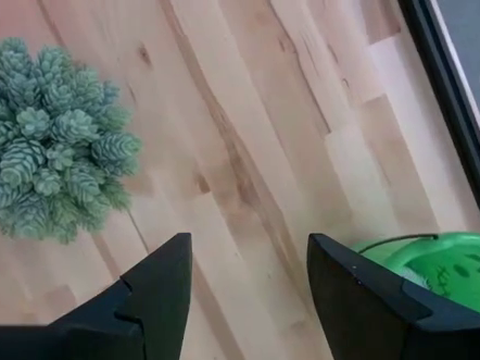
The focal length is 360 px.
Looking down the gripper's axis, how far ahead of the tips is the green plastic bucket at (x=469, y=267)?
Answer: about 6.9 in
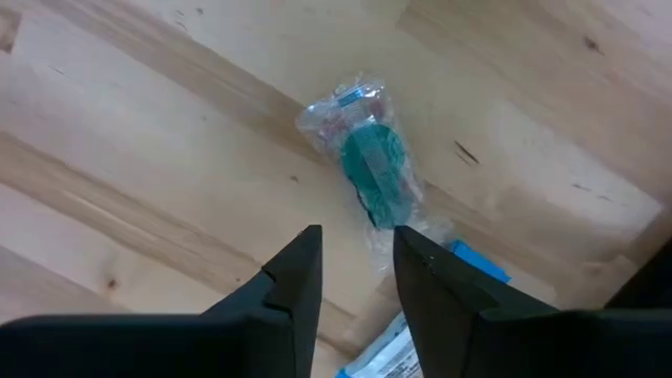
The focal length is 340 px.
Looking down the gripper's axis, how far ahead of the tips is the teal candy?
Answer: about 1.4 in
